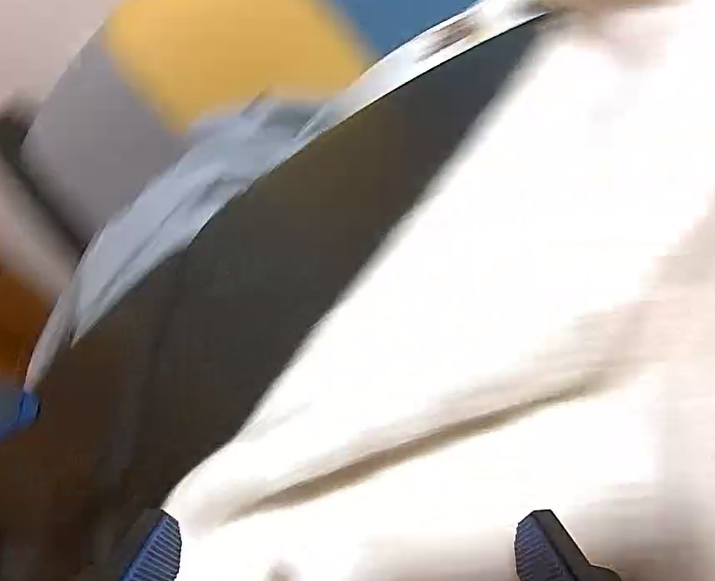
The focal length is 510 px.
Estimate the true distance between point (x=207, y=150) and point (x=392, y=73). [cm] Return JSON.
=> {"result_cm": 36.8}
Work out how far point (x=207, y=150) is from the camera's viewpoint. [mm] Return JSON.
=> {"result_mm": 940}
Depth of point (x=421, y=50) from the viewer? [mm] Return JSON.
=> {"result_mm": 811}
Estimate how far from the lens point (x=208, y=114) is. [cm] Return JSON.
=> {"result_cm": 102.2}
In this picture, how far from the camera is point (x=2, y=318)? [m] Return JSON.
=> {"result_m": 1.286}
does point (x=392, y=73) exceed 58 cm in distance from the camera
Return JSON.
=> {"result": true}
